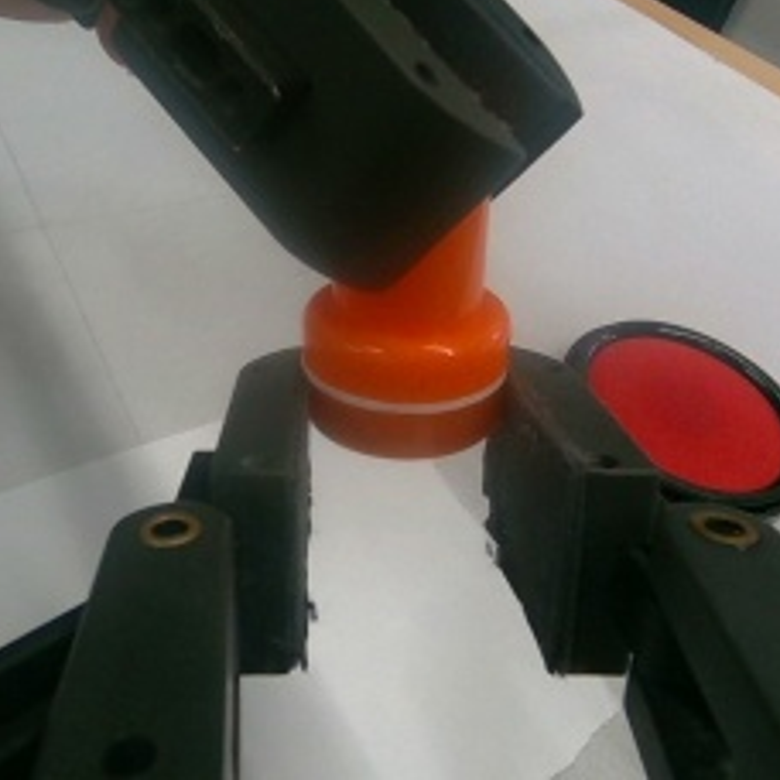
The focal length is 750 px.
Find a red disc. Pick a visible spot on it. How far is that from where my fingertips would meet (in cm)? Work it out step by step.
Where the fingertips would meet: pixel (392, 412), depth ≈ 11.2 cm
Red disc: pixel (689, 408), depth ≈ 20.1 cm
Forward = object depth − fingertip depth = 20.1 − 11.2 = 8.9 cm
Right of the fingertips ≈ 8.8 cm
Down from the fingertips ≈ 0.4 cm
Straight-line distance = √(forward² + right² + down²) = √(8.9² + 8.8² + 0.4²) = 12.5 cm
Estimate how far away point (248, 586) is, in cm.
7.3
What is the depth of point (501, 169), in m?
0.07
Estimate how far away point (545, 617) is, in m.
0.08
